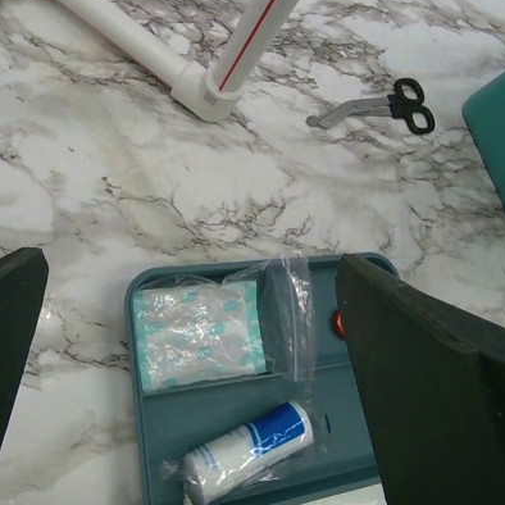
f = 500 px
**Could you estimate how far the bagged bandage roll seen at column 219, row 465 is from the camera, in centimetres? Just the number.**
30.0

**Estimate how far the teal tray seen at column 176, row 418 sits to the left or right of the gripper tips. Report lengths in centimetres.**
1.4 to the left

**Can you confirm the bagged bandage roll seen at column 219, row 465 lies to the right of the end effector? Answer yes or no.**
yes

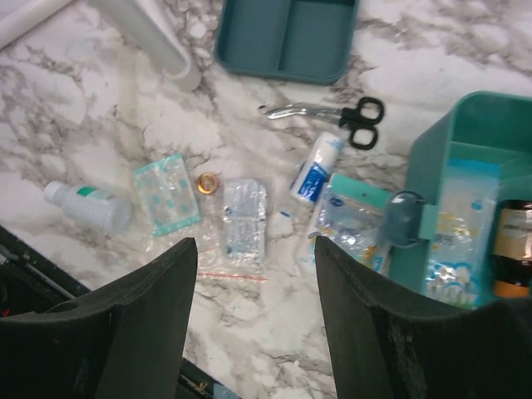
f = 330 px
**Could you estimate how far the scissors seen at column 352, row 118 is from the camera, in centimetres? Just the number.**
38.1

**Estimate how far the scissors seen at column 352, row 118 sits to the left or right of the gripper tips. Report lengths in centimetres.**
10.6 to the right

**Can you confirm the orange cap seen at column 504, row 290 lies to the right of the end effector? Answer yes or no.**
yes

